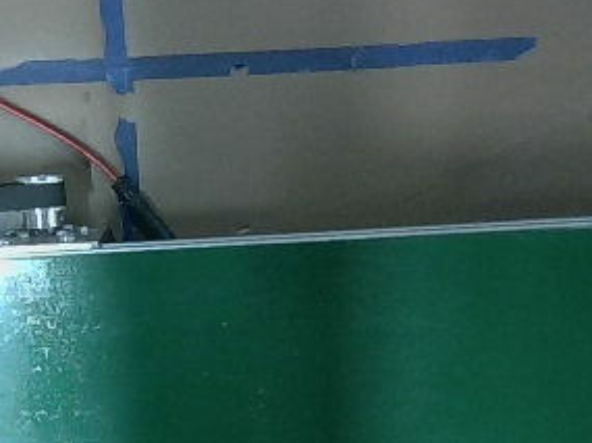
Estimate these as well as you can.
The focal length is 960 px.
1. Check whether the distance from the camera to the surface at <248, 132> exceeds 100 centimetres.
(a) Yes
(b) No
b
